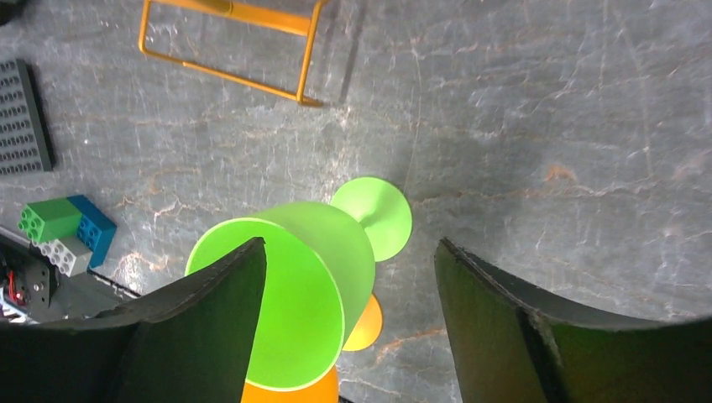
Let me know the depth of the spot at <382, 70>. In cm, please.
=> It's roughly 28.7 centimeters from the lens.
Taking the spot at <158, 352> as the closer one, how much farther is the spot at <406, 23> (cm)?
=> About 20.8 centimeters further away.
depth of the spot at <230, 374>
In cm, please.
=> The spot at <230, 374> sits about 10.5 centimeters away.
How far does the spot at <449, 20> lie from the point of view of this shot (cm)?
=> About 26.4 centimeters from the camera.
